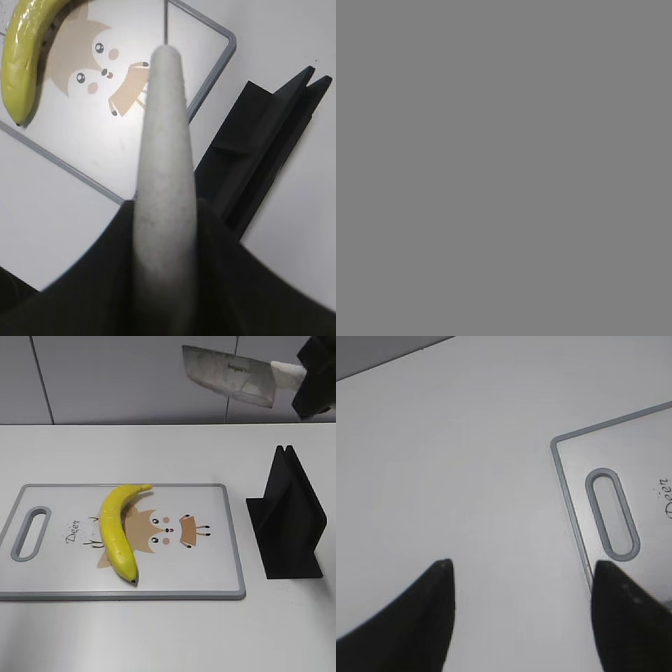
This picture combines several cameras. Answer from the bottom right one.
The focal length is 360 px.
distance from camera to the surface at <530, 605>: 43cm
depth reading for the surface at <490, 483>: 48cm
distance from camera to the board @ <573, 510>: 43cm
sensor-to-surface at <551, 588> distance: 43cm
